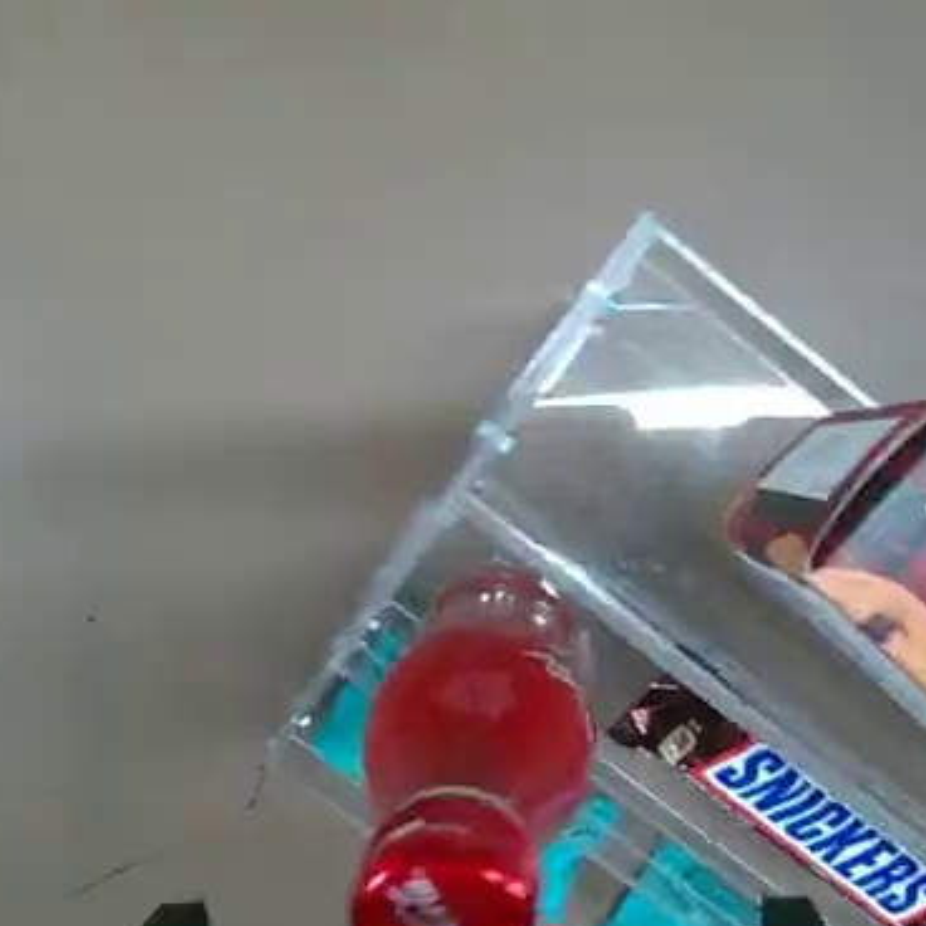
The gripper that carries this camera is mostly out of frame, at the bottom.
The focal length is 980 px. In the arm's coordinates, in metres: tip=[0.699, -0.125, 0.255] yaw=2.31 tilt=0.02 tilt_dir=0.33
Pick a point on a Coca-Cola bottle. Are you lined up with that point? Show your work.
Coca-Cola bottle: pixel (464, 768)
Going straight down, the gripper lands at: (495, 906)
Offset right in the picture ≈ -0.008 m
Offset up in the picture ≈ 0.013 m
Picture right, in the arm's axes = (cos(yaw), sin(yaw)) = (cos(2.31), sin(2.31)) = (-0.674, 0.739)
Picture up, in the arm's axes = (-sin(yaw), cos(yaw)) = (-0.739, -0.674)
Move = offset right × picture right + offset up × picture up = -0.008 × (-0.674, 0.739) + 0.013 × (-0.739, -0.674) = (-0.004, -0.015) m
Goal = tip + move = (0.699, -0.125) + (-0.004, -0.015) = (0.695, -0.140) m
Distance to move = √((-0.004)² + (-0.015)²) = 0.016 m
Lined up (within 0.02 m)? 0.016 < 0.02, so yes
